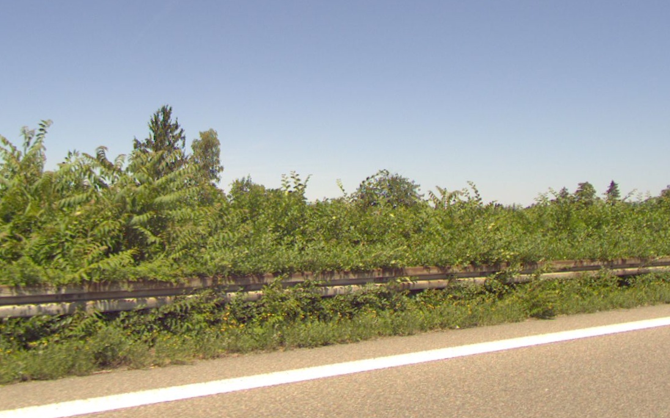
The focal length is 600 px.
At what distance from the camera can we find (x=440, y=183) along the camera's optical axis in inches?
474

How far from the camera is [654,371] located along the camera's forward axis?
6.04 meters

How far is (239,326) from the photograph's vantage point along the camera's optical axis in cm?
636

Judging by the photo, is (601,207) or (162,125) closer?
(601,207)

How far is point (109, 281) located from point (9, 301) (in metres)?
0.93

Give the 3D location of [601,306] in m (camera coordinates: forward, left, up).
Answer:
(9.71, -3.91, -1.40)

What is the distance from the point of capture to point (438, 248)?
8.63 meters

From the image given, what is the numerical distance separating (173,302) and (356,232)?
335 cm

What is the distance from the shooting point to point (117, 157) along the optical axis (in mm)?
6976

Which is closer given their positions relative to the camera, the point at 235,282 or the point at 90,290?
the point at 90,290

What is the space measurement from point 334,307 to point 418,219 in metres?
3.09

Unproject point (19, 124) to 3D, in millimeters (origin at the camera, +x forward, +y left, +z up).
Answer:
(6718, 3755, 980)

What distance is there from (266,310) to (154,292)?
4.10 feet

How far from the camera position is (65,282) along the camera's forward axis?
5.34 meters

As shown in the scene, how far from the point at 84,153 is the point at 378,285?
3.94 meters

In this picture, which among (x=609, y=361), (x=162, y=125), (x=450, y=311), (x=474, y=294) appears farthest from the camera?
(x=162, y=125)

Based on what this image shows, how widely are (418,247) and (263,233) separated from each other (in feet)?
8.12

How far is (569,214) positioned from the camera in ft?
41.9

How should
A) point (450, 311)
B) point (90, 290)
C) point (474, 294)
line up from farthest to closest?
point (474, 294)
point (450, 311)
point (90, 290)

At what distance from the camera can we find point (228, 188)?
8.77m

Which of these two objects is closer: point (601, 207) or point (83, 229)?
point (83, 229)

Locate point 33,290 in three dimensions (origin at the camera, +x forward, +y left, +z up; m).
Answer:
(5.22, 2.78, -0.73)

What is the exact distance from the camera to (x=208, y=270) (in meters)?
6.30
